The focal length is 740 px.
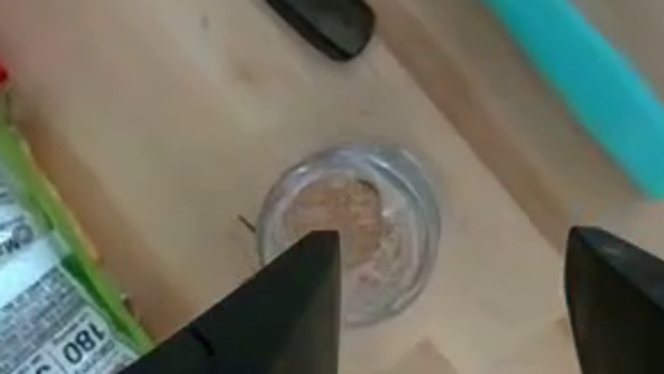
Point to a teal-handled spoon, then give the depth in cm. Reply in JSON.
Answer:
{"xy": [551, 37], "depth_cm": 19.1}

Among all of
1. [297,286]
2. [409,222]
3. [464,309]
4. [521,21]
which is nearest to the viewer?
[297,286]

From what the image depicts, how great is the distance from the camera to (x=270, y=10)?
21.0 centimetres

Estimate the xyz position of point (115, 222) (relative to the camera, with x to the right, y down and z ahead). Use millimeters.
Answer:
(-62, 10, 223)

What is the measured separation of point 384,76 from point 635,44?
71 mm

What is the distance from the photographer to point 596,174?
0.670ft

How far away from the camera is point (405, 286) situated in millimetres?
161

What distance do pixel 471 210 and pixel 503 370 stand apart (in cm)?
4.8

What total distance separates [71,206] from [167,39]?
5.6cm

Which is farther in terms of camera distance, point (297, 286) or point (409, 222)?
point (409, 222)

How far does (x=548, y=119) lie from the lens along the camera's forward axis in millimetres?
204

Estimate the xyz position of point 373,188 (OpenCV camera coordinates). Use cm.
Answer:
(0.9, 0.0, 15.3)

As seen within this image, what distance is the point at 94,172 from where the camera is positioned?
0.22 metres

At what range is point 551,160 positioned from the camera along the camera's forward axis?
0.20 meters

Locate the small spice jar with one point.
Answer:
(350, 233)

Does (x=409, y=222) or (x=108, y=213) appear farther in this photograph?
(x=108, y=213)

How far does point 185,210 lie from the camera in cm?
22.0

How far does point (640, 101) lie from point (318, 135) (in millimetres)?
89

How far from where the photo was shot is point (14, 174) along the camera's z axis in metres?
0.20
